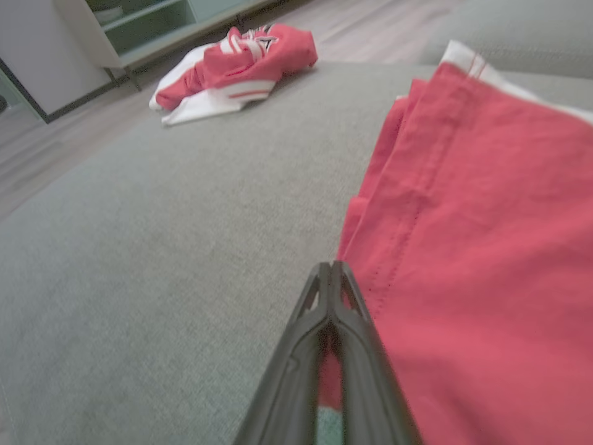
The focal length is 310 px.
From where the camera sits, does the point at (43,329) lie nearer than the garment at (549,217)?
no
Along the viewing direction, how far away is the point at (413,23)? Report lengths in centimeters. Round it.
164 centimeters
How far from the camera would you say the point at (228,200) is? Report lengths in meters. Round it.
0.23 meters
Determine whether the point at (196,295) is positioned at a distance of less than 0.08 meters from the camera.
no
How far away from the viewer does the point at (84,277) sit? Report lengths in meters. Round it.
0.23 meters
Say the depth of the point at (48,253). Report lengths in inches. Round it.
11 inches
